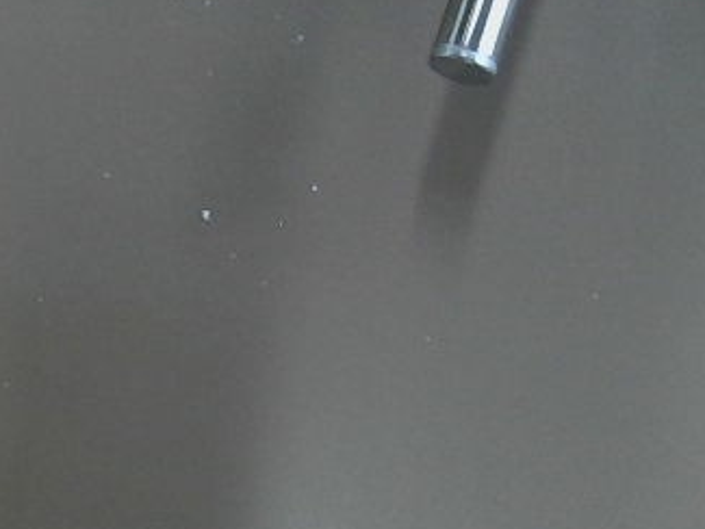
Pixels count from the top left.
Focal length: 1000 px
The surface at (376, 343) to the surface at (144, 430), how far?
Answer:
About 0.083 meters.
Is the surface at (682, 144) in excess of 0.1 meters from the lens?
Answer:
Yep.
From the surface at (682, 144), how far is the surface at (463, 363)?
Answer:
About 0.098 meters.
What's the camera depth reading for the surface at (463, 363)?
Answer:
About 0.330 meters.
